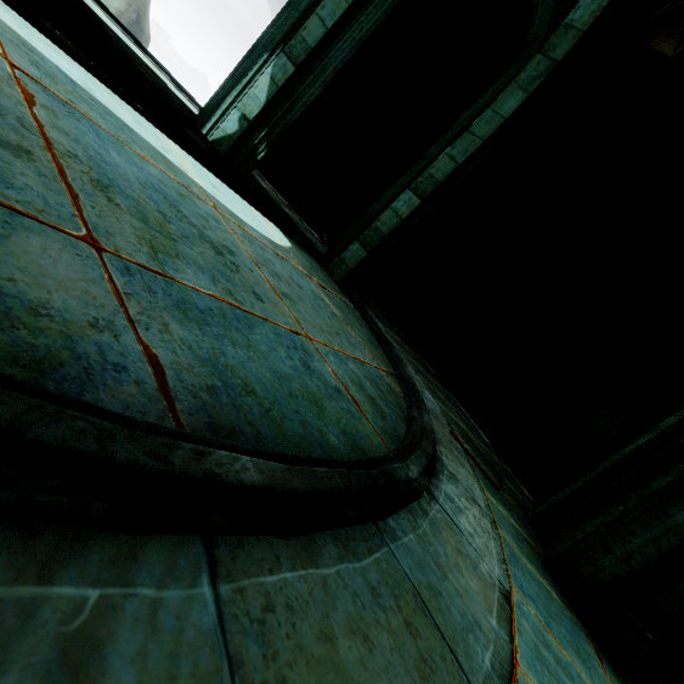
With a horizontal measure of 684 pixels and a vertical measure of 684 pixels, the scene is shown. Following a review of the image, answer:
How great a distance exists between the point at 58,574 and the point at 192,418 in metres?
0.62

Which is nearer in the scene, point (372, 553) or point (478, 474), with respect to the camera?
point (372, 553)

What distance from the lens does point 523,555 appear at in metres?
2.97

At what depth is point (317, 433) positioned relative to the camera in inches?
71.1

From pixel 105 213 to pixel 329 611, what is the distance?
1786 mm

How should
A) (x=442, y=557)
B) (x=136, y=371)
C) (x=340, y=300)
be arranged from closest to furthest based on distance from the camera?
(x=136, y=371) → (x=442, y=557) → (x=340, y=300)

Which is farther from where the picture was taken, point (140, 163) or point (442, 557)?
point (140, 163)

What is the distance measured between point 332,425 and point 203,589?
1.31 m

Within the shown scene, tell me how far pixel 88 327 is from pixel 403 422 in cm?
268

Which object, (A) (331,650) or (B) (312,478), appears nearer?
(A) (331,650)

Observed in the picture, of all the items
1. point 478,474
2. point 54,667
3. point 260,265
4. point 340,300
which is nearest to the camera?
point 54,667

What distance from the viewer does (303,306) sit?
350 cm

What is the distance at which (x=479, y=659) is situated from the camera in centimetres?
133

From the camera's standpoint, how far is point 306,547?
3.43ft

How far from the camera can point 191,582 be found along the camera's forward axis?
0.71 meters

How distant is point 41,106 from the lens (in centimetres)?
206

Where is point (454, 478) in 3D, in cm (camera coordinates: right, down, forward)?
(89, 108, 304)

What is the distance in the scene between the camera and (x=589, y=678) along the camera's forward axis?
2117mm

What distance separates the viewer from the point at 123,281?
4.71 feet

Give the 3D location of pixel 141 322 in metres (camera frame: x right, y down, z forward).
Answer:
(-0.69, -0.07, 1.33)

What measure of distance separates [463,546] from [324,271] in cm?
544

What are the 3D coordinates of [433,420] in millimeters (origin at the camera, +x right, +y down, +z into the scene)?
(976, 854, 4158)

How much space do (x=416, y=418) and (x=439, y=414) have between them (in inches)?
60.5
